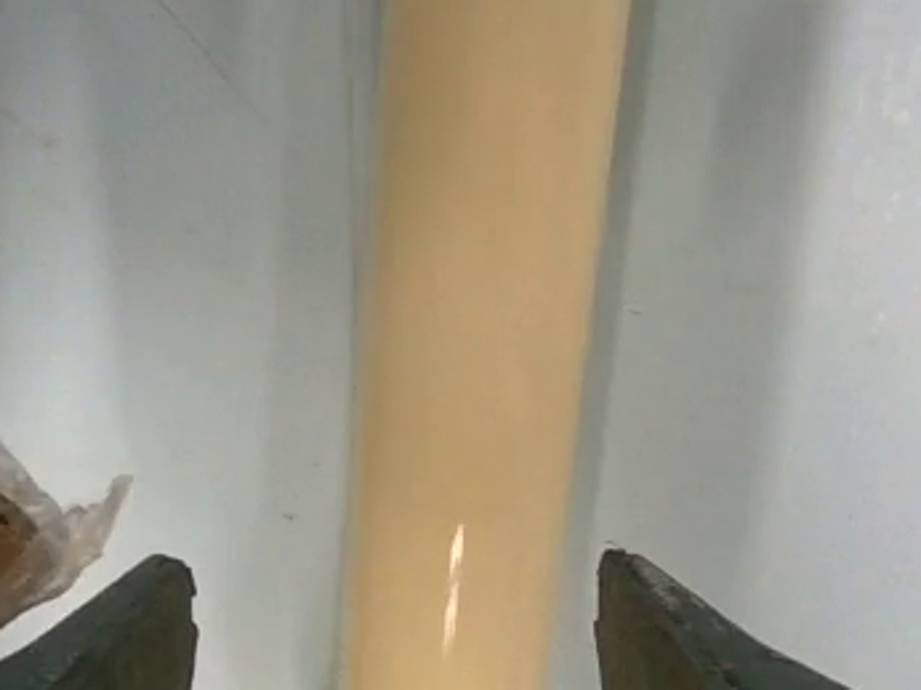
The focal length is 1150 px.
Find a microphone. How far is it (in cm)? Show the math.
Position in the image: (485, 387)
Endpoints: (355, 428), (575, 448)
Apparent size = sqrt((575 - 355)^2 + (448 - 428)^2) = 221 px
Actual size: about 3.1 cm
Distance from the camera = focal length * actual size / apparent size = 1150 * 3.1 / 221 = 16.1 cm
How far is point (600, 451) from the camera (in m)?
0.188
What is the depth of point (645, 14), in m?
0.158
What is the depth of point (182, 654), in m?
0.140
